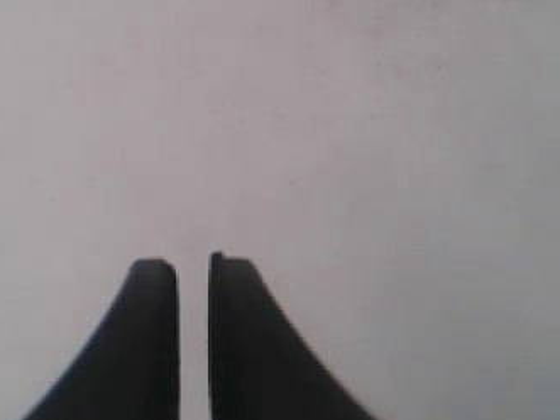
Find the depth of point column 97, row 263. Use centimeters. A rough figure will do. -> Around 31cm
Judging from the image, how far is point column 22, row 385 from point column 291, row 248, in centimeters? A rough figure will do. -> Around 11cm
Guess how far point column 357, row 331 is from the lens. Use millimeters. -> Around 289mm
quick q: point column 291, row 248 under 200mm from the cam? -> No
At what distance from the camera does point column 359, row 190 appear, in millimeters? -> Around 309mm
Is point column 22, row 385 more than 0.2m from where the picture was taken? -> Yes
